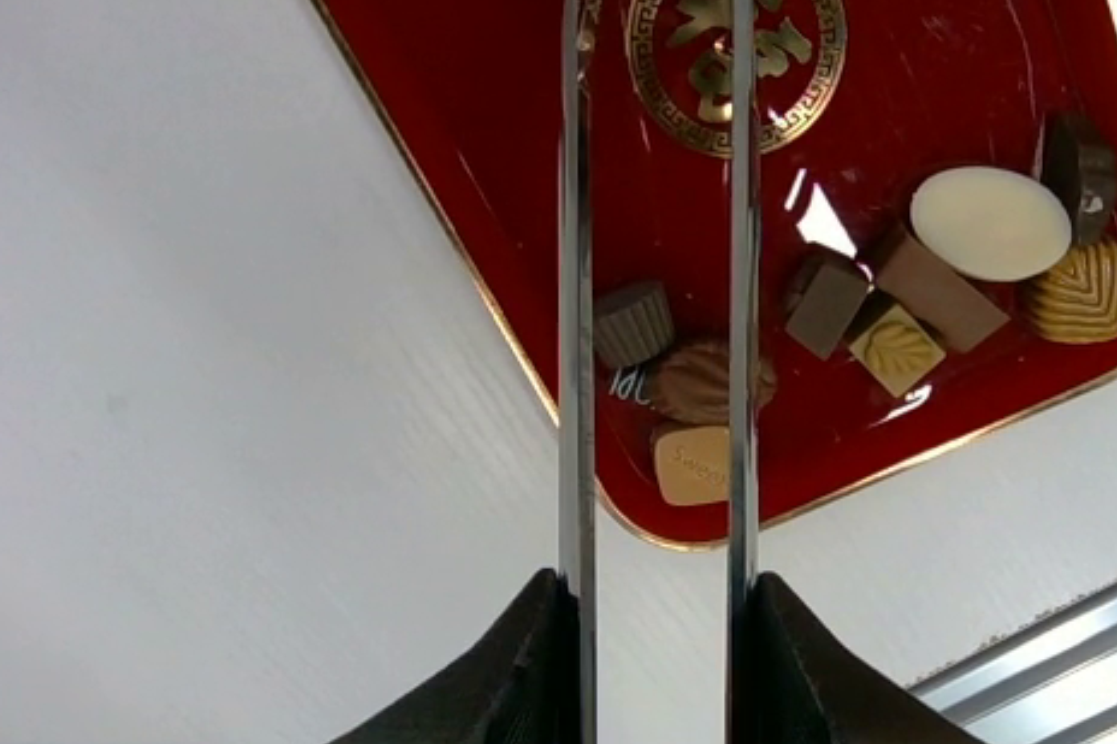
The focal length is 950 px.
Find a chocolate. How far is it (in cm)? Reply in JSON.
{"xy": [930, 290], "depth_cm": 24.1}
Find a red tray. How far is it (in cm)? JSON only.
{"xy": [956, 20], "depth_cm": 23.3}
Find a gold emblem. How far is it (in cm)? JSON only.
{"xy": [680, 20], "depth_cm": 23.5}
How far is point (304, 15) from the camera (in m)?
0.238
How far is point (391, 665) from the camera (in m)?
0.320
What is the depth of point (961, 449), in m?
0.282
